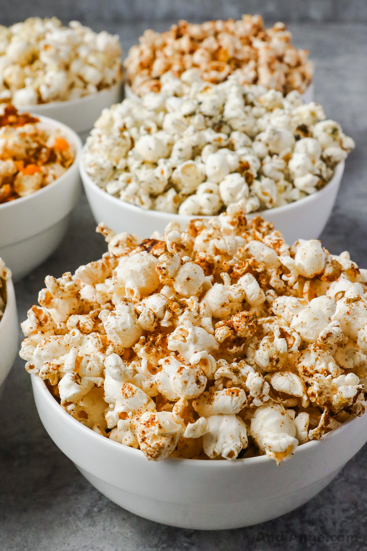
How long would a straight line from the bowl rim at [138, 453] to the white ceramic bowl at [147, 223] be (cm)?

18.0 centimeters

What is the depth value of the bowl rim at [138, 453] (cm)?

35.9 centimeters

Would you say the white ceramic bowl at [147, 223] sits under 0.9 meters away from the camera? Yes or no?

Yes

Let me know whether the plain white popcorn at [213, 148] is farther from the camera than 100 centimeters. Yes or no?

No

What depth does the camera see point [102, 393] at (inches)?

15.2 inches

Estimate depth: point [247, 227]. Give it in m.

0.451 meters

